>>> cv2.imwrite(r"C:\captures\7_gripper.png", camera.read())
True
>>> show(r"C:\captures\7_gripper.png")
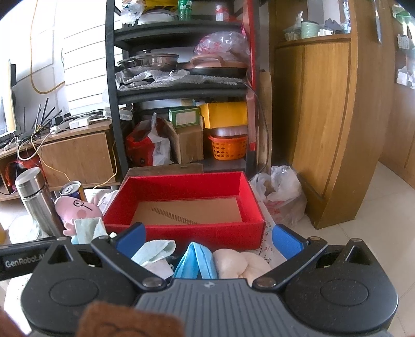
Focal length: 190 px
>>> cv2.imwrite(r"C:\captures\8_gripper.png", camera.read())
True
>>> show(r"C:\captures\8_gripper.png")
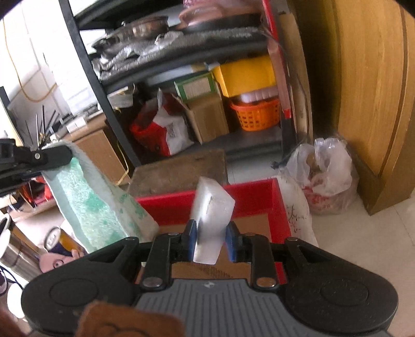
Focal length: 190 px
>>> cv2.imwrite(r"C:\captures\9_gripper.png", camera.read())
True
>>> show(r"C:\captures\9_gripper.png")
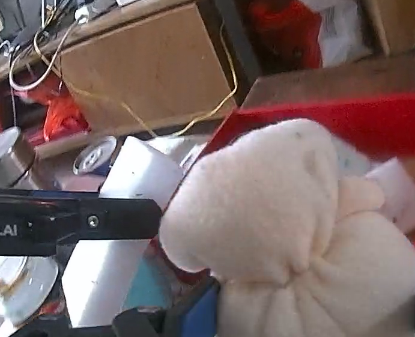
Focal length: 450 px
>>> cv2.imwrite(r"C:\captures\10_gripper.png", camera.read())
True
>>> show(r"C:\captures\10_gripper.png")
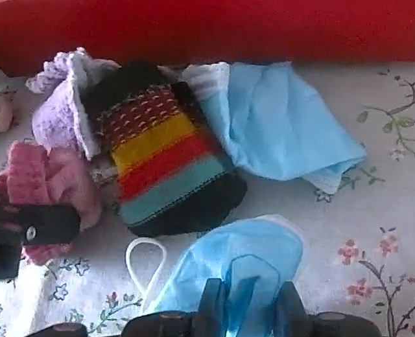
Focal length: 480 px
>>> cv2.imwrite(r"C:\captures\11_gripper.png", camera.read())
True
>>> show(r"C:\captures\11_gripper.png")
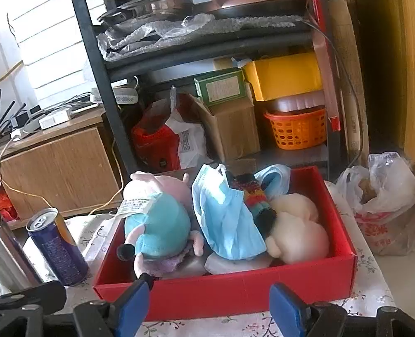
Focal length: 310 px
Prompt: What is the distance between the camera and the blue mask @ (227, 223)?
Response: 12.7 inches

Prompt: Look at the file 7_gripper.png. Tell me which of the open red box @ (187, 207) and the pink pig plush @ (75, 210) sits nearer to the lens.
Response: The pink pig plush

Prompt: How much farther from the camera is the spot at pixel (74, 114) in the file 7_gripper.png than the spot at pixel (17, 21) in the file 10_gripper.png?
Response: 24.0 inches

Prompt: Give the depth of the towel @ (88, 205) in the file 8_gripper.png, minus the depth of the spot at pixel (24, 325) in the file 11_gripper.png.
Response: 3.5 inches

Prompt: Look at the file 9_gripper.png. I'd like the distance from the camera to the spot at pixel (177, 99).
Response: 37.5 inches

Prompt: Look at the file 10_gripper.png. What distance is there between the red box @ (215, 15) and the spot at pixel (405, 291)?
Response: 6.1 inches

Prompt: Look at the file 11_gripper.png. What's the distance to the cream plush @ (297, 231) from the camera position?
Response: 13.1 inches

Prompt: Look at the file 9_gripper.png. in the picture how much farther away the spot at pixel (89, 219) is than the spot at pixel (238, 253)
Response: 2.4 inches

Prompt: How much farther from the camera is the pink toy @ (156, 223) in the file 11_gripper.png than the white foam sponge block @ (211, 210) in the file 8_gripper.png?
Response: 7.7 inches

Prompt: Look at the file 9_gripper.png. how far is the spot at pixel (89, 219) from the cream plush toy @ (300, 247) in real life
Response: 3.8 inches

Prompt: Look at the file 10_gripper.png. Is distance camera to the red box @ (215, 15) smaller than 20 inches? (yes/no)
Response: Yes

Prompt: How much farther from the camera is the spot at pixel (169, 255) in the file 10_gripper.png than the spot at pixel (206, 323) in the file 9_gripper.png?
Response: 4.7 inches

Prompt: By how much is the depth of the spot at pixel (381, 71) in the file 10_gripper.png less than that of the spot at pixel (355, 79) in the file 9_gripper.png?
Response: 13.9 inches

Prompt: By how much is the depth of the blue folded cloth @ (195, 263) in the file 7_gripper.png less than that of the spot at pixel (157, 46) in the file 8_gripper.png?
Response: 6.6 inches

